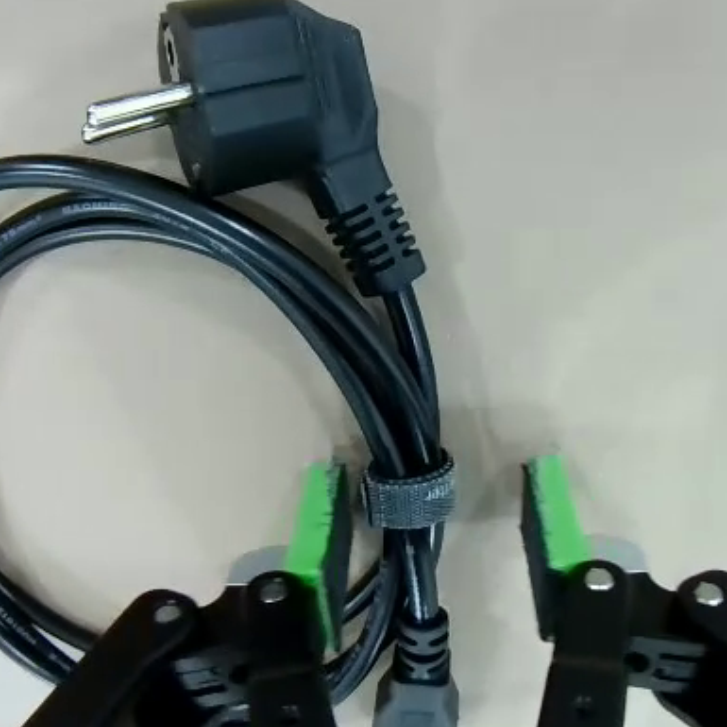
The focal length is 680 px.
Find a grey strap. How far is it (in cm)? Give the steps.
Location: (416, 503)
Edges: (364, 504), (453, 486)
Size in the image = sqrt((453 - 364)^2 + (504 - 486)^2) = 91 px
Actual size: about 1.9 cm
Depth = focal length * actual size / size in the image = 680 * 1.9 / 91 = 14.2 cm
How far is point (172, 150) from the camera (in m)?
0.14
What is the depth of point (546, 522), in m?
0.13
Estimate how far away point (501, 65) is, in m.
0.14
